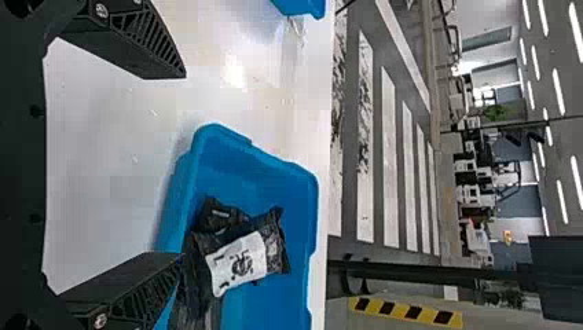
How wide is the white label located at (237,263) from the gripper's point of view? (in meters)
approximately 0.063 meters

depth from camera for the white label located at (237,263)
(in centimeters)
approximately 32.2 centimeters

